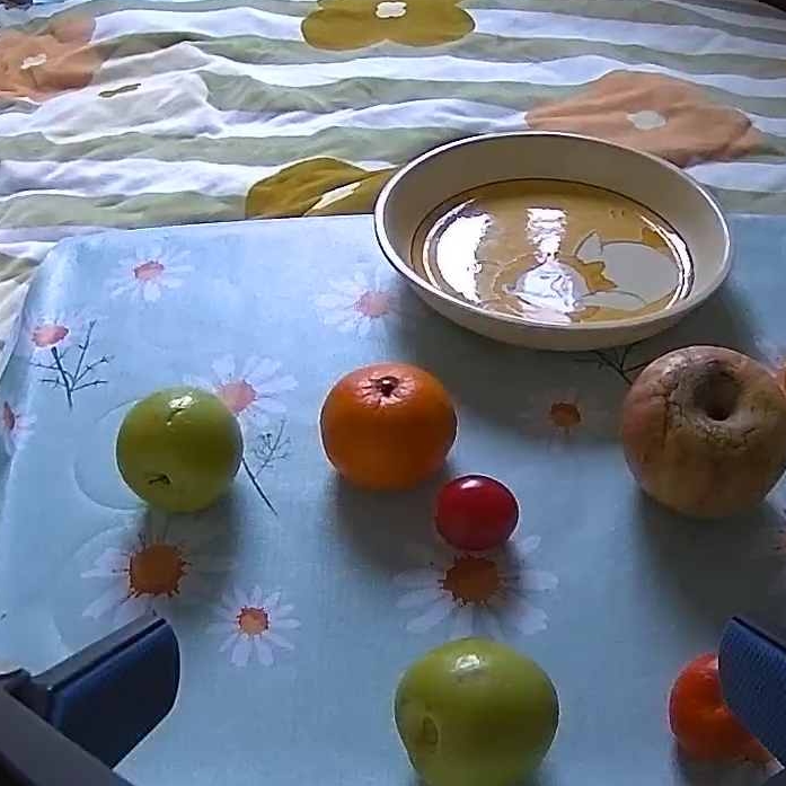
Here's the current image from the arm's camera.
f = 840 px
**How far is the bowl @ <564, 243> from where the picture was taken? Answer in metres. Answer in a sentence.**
The bowl @ <564, 243> sits 0.481 m from the camera.

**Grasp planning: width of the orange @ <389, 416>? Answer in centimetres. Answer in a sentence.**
The orange @ <389, 416> has a width of 5.7 cm.

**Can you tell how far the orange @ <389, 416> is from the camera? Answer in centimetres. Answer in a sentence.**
From where the picture was taken, the orange @ <389, 416> is about 34.2 cm away.

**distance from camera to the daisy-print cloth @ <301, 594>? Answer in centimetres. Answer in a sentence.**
Looking through the camera, the daisy-print cloth @ <301, 594> is about 33.0 cm away.

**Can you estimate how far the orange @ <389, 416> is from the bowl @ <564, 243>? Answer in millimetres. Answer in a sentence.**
The 3D distance between the bowl @ <564, 243> and the orange @ <389, 416> comes to 196 mm.

